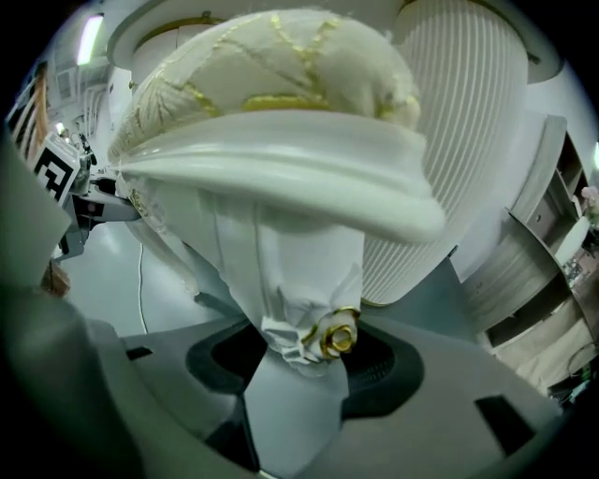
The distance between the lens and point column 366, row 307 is 14.9 in.
